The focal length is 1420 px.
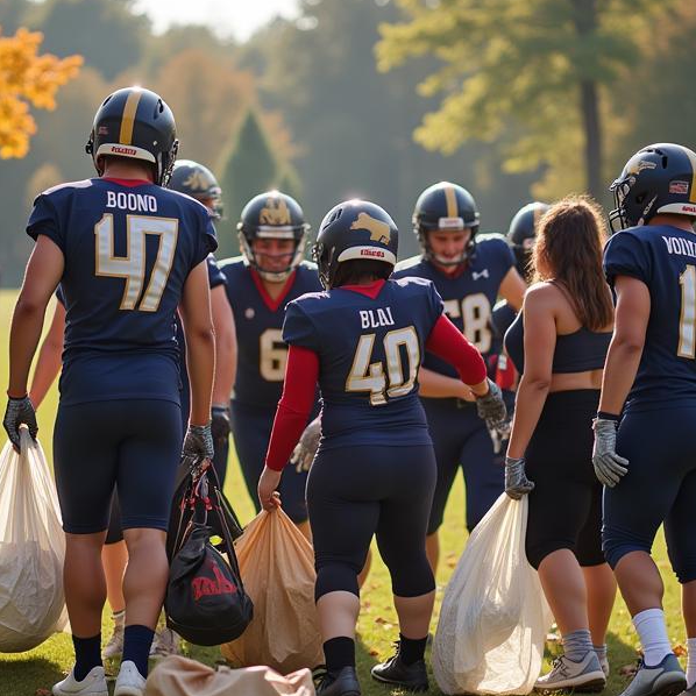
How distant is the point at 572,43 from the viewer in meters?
40.3

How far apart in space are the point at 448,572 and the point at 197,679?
5344 mm

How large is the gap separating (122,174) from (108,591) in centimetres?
264

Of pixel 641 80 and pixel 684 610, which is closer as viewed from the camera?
pixel 684 610

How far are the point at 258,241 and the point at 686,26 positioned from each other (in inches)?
1838

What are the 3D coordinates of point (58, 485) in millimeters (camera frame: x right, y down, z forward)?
(-1225, 584, 5989)

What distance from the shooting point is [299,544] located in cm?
653

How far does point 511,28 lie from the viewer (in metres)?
41.3

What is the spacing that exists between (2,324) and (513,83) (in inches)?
690

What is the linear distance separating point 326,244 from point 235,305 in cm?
181

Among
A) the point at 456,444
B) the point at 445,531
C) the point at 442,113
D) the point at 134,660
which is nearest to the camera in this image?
the point at 134,660

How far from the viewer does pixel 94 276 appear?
5.81 meters

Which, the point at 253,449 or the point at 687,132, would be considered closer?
the point at 253,449

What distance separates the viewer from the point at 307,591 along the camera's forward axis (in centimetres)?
650

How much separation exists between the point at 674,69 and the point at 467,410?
4575 cm

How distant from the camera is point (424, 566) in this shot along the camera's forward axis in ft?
21.3

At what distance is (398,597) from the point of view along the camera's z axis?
6.54 m

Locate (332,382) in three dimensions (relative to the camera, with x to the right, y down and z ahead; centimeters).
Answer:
(-7, 15, 617)

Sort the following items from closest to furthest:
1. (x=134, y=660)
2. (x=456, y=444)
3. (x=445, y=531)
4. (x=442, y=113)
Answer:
(x=134, y=660)
(x=456, y=444)
(x=445, y=531)
(x=442, y=113)

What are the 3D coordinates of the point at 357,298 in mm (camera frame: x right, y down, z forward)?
(43, -215, 6205)

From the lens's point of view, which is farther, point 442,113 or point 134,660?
point 442,113

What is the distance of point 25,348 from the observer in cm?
599

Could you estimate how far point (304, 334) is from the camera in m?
6.11
